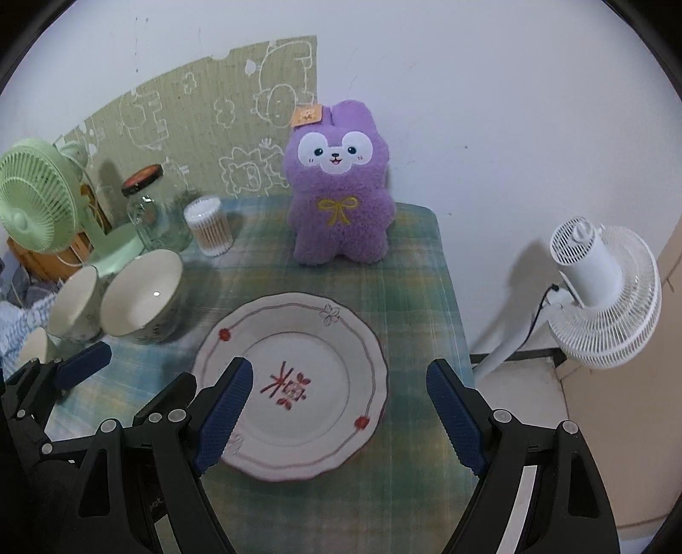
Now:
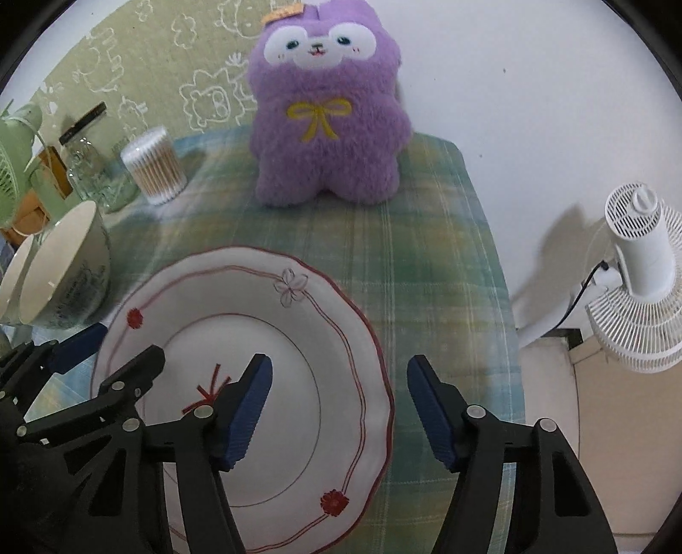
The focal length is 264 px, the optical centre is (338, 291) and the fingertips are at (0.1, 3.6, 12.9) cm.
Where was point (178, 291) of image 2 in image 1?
[255, 318]
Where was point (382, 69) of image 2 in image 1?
[376, 171]
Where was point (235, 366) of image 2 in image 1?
[295, 361]
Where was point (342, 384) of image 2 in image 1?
[361, 363]
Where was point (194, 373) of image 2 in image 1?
[267, 367]
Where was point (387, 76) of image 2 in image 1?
[380, 175]
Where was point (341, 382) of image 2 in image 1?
[360, 362]
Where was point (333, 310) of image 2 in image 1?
[356, 326]
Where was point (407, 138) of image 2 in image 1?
[393, 217]
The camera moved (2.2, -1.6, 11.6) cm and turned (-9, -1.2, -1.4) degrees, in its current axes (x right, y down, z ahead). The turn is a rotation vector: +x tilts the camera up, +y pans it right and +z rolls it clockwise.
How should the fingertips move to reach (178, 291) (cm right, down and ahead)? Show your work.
Match in image 1: (255, 318)
Lens distortion: too large to triangulate
Depth by eye ≈ 14.1 cm
Right of the camera ≈ -9.9 cm
Down from the camera ≈ 0.0 cm
Offset = (right, down, depth) - fingertips = (-9.9, 0.0, 14.1) - (0.1, 3.6, 12.9) = (-10.0, -3.6, 1.2) cm
Between the fingers? no
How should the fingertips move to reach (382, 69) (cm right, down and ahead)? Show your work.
Match in image 1: (376, 171)
Lens distortion: too large to triangulate
Depth by eye ≈ 14.6 cm
Right of the camera ≈ 3.4 cm
Down from the camera ≈ -17.1 cm
Offset = (right, down, depth) - fingertips = (3.4, -17.1, 14.6) - (0.1, 3.6, 12.9) = (3.3, -20.7, 1.7) cm
Between the fingers? no
